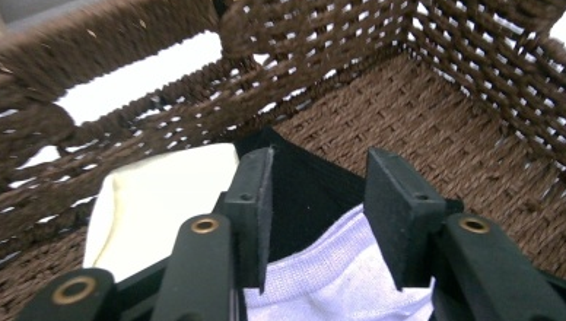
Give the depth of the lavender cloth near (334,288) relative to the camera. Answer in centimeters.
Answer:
About 14.0 cm from the camera.
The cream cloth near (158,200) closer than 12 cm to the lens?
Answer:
no
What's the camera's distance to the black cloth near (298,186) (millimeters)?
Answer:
Approximately 155 mm.
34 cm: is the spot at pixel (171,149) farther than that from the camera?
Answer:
no
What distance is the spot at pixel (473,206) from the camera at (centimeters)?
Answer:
Close to 18.9 cm.
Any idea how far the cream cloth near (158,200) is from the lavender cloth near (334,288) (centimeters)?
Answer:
Roughly 10.4 cm.
